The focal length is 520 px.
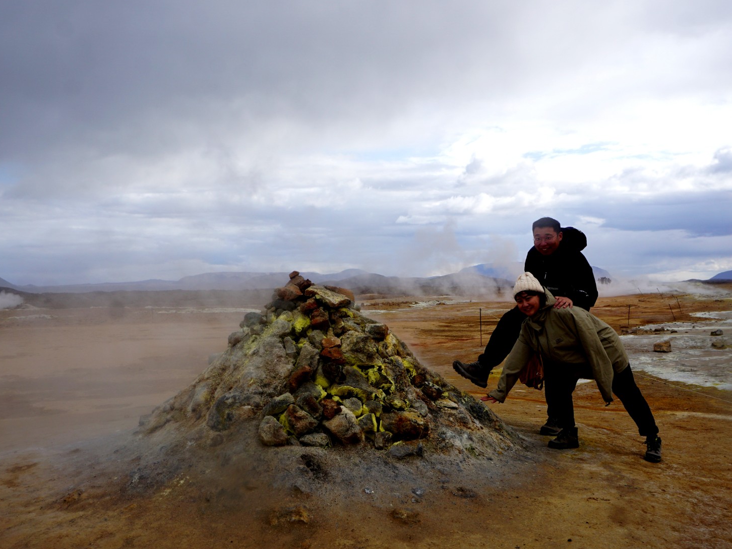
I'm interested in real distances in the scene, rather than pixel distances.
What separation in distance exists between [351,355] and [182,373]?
7290 millimetres

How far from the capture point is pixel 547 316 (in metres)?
4.24

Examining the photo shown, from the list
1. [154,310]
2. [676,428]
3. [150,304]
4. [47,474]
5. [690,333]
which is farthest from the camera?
[150,304]

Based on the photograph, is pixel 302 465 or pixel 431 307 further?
pixel 431 307

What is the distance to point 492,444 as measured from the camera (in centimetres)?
447

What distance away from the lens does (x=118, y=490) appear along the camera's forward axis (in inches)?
152

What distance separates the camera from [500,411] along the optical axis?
685cm

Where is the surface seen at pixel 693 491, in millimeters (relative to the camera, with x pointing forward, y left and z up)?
(3816, -2362, -1570)

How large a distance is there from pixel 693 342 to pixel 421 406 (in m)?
10.5

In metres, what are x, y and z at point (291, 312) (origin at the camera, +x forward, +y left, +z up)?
(5.15, 0.74, -0.38)

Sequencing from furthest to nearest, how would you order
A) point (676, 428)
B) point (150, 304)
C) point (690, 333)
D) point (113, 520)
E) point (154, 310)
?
point (150, 304), point (154, 310), point (690, 333), point (676, 428), point (113, 520)

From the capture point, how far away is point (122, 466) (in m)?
4.25

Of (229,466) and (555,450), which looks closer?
(229,466)

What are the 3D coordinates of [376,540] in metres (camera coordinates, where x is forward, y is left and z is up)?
(3.16, -0.06, -1.63)

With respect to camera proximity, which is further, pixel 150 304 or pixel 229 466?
pixel 150 304

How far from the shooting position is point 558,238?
4.45 metres

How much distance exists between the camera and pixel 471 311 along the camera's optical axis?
3124 centimetres

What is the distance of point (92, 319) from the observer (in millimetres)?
24275

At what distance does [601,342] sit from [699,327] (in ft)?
46.0

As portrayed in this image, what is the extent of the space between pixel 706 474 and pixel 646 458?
416 mm

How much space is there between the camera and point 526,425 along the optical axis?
563 cm

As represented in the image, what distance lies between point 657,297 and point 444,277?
2960 centimetres

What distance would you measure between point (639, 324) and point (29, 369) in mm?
19043
